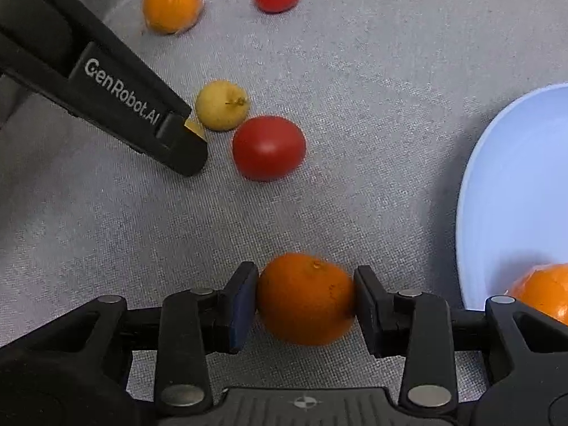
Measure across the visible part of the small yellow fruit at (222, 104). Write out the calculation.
True size ≈ 2.6 cm
Opposite edges: (210, 129), (233, 83)
Apparent size = √((233 - 210)² + (129 - 83)²) = 51 px
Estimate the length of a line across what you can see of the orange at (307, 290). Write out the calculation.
True size ≈ 2.8 cm
Opposite edges: (298, 343), (313, 256)
Apparent size = √((313 - 298)² + (343 - 256)²) = 88 px
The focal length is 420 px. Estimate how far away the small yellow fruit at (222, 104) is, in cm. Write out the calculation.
Distance from the camera = focal length · true size / apparent size = 420 · 2.6 / 51 = 21.4 cm
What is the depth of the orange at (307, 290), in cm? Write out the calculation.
Distance from the camera = focal length · true size / apparent size = 420 · 2.8 / 88 = 13.4 cm
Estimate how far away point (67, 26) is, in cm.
7.1
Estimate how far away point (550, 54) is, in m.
0.240
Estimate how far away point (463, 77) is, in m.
0.233
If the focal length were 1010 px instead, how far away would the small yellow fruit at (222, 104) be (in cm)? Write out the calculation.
Distance from the camera = focal length · true size / apparent size = 1010 · 2.6 / 51 = 51.5 cm
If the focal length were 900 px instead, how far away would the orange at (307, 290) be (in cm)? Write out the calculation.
Distance from the camera = focal length · true size / apparent size = 900 · 2.8 / 88 = 28.6 cm
